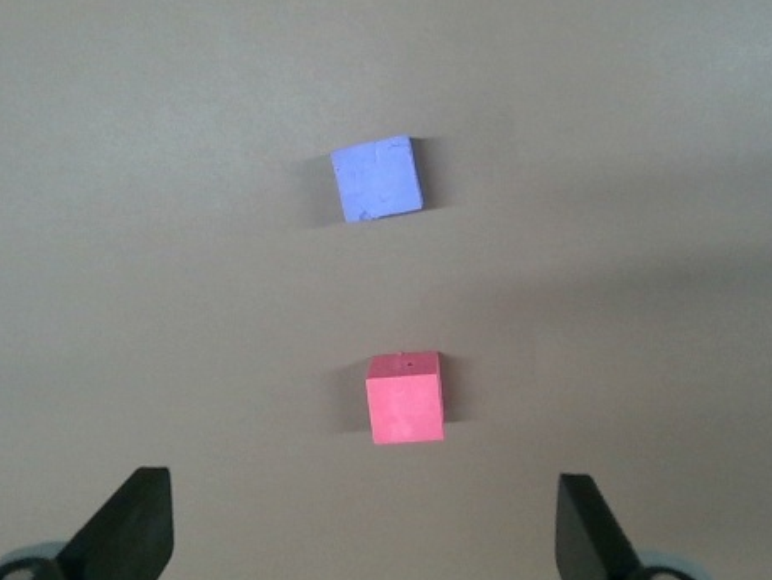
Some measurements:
**Question:** What lateral offset do the fingertips have to make up to be aligned with the pinkish-red cube @ column 405, row 400? No need to be exact.
**Answer:** Maybe 9 mm right.

**Question:** The purple-blue cube @ column 376, row 177 is how far from the camera? No need to be exact.
**Answer:** Approximately 514 mm.

**Question:** Estimate the vertical offset, in the gripper's frame, from the end-effector axis to the purple-blue cube @ column 376, row 177. No need to be exact.
**Answer:** I'd say 98 mm up.

**Question:** In the approach direction, what's the distance between the fingertips and the pinkish-red cube @ column 405, row 400? No need to be exact.
**Answer:** Still 378 mm.

